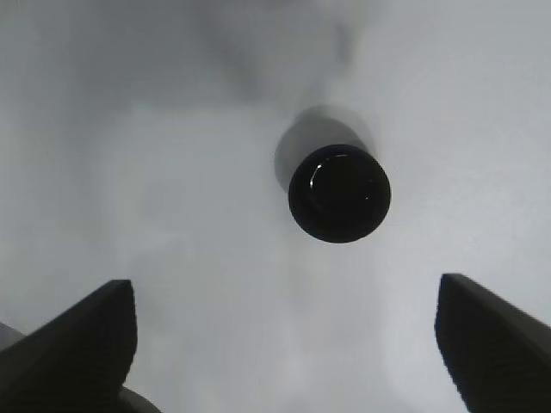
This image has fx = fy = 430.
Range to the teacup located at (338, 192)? 248 mm.
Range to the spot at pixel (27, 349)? 82 mm.
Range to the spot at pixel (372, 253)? 267 mm.
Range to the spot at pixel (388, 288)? 271 mm.
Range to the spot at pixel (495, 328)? 91 mm.
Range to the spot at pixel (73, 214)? 292 mm.
